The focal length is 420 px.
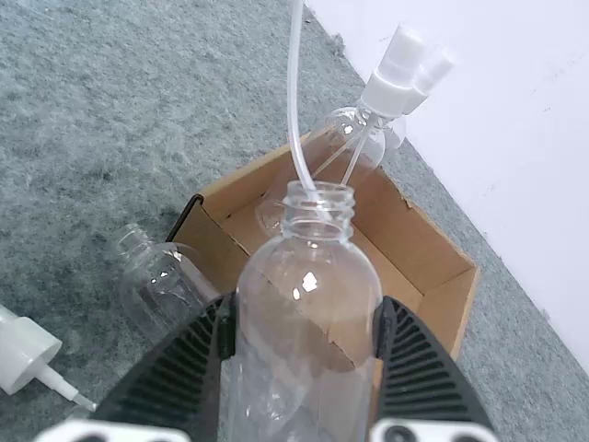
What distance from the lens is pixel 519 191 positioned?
0.43 metres

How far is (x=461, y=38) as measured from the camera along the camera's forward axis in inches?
17.47

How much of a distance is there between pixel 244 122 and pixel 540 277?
0.33m

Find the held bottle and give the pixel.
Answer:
(307, 276)

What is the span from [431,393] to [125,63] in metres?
0.32

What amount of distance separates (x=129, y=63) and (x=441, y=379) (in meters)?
0.31

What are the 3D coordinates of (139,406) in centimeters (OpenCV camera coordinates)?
(-3.0, 3.7, 8.3)

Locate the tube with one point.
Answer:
(292, 111)

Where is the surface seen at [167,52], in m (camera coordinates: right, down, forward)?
(-0.103, -0.139, 0.350)

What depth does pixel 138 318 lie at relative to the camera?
0.658 ft

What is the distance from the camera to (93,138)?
0.26m

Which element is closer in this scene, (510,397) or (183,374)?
(183,374)

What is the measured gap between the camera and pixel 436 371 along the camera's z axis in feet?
0.31

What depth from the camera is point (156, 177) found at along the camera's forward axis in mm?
266

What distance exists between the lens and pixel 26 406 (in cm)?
16.0

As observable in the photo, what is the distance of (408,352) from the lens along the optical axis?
102 mm

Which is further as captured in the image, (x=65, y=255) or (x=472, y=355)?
(x=472, y=355)

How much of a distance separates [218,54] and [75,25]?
0.12m

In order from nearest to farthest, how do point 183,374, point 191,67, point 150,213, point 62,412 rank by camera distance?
point 183,374, point 62,412, point 150,213, point 191,67
